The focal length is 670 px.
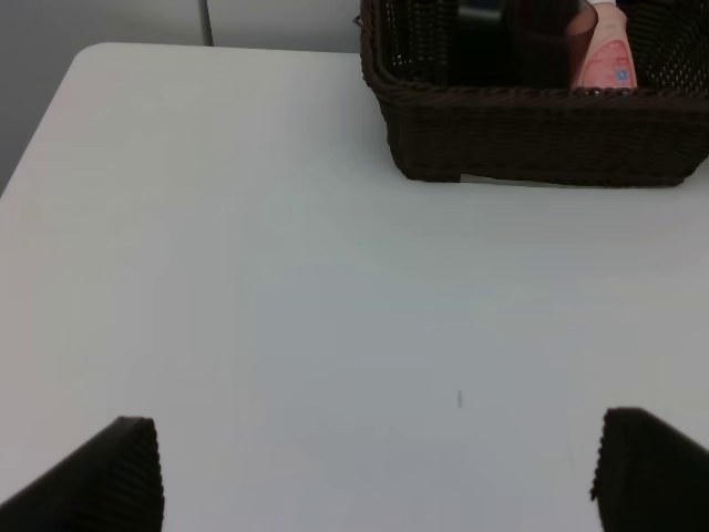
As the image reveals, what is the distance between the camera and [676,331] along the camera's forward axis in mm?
456

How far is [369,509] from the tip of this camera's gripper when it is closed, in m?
0.270

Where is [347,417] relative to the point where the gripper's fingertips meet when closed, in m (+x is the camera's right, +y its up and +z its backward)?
(-0.011, -0.059, -0.284)

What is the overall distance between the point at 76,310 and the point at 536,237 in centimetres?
33.0

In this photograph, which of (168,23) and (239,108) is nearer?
(239,108)

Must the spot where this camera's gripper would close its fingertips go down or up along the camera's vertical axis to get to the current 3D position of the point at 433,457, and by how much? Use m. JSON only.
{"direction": "down", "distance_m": 0.079}

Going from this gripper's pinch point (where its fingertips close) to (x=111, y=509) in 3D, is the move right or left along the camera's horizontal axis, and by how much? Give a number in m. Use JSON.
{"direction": "left", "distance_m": 0.040}

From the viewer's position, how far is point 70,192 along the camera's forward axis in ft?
1.708

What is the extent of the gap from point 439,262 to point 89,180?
0.280m

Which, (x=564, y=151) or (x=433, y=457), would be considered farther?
(x=564, y=151)

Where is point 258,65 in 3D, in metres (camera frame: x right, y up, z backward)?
(-0.095, 0.191, -0.633)

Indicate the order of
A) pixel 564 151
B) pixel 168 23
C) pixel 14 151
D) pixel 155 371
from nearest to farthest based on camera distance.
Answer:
pixel 155 371 < pixel 564 151 < pixel 168 23 < pixel 14 151

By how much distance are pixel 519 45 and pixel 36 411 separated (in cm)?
43.8

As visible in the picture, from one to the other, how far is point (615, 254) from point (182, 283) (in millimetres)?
314

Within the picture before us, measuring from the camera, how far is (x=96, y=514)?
96mm

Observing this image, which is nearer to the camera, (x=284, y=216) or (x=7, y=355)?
(x=7, y=355)

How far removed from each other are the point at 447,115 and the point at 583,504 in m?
0.264

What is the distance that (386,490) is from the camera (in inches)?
14.99

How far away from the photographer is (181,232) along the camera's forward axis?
0.498m

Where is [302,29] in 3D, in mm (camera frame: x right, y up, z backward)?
(-56, 235, -660)

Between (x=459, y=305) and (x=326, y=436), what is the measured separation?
132 mm

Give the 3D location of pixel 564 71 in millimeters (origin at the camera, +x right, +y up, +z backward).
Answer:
(164, 159, -543)

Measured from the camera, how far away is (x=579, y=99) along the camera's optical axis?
1.487 ft

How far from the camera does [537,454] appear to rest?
0.397 meters

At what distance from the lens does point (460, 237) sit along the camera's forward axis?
50.4 centimetres

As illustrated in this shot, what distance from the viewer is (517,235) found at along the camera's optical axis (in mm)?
507

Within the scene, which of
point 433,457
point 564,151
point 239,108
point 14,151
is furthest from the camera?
point 14,151
